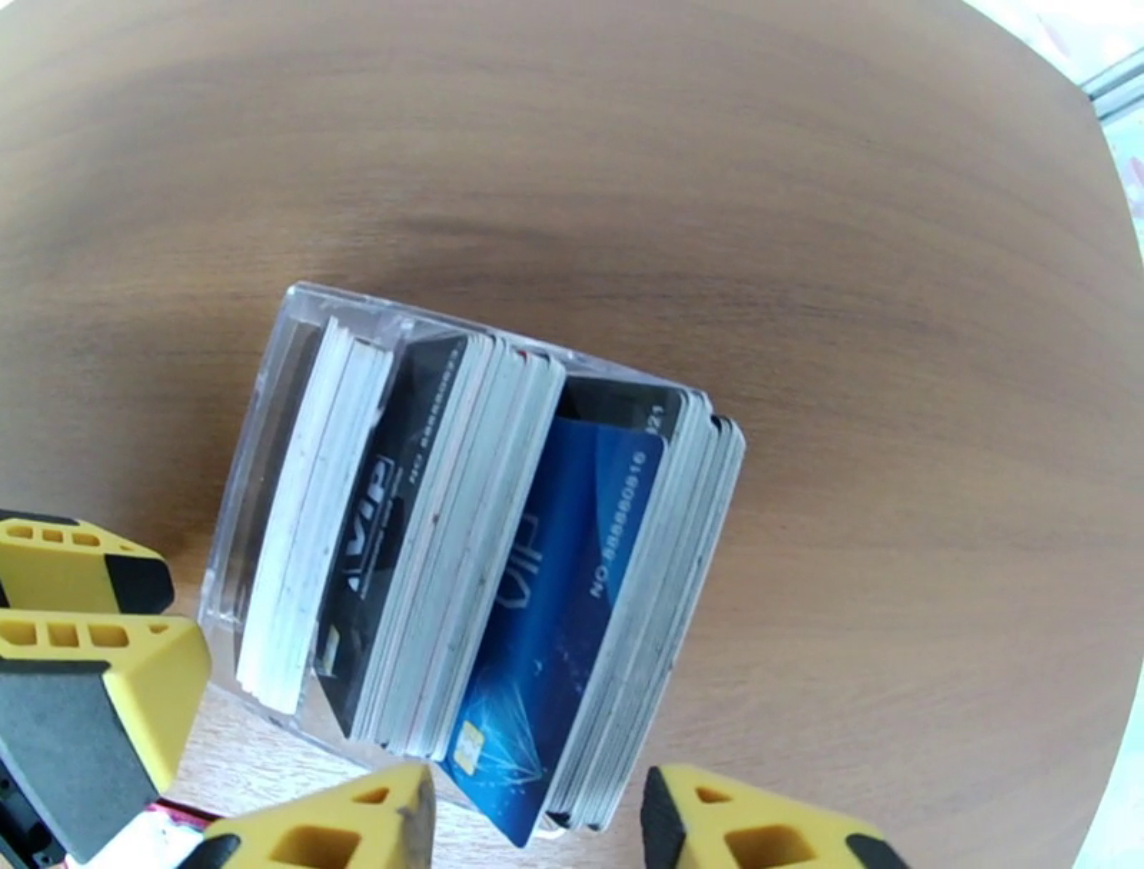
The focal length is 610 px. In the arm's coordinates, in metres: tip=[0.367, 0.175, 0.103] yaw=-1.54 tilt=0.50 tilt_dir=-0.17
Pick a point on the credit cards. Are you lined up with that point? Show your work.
Credit cards: pixel (572, 573)
Spot straight below the gripper: (567, 738)
Offset right in the image ~ 0.002 m
Offset up in the image ~ 0.029 m
Image right, in the arm's axes = (cos(yaw), sin(yaw)) = (cos(-1.54), sin(-1.54)) = (0.031, -1.000)
Image up, in the arm's axes = (-sin(yaw), cos(yaw)) = (1.000, 0.031)
Move = offset right * image right + offset up * image up = 0.002 * (0.031, -1.000) + 0.029 * (1.000, 0.031) = (0.029, -0.001) m
New position = tip + move = (0.367, 0.175) + (0.029, -0.001) = (0.396, 0.174) m
Length of the move = sqrt(0.029**2 + (-0.001)**2) = 0.029 m
Lined up (within 0.02 m)? 0.029 >= 0.02, so no
